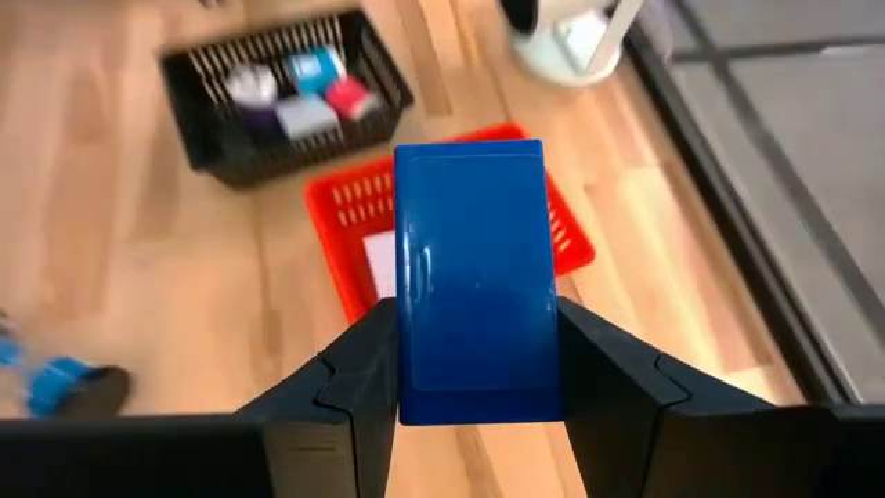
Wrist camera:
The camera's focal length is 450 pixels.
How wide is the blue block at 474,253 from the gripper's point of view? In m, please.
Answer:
0.033 metres
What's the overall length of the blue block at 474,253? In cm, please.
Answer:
5.9 centimetres
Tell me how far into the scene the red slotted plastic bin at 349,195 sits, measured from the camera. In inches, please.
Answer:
11.8 inches
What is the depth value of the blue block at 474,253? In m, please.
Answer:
0.095 metres
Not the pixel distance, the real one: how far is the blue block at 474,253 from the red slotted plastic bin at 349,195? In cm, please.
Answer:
21.9 centimetres
